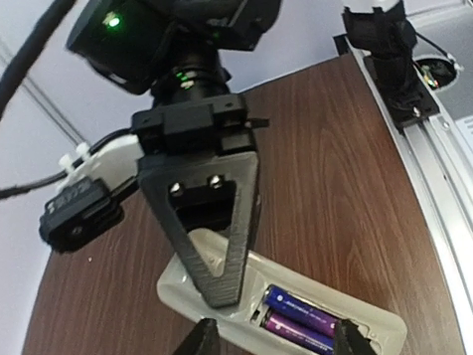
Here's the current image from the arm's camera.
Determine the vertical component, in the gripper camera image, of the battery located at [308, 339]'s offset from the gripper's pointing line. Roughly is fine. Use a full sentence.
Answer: In the gripper's frame, the battery located at [308, 339] sits relative to its pointing line, up or down, at 5 centimetres down.
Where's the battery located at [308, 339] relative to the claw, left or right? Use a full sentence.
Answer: Horizontally, the battery located at [308, 339] is offset from the gripper to the right.
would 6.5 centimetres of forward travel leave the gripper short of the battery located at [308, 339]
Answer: nope
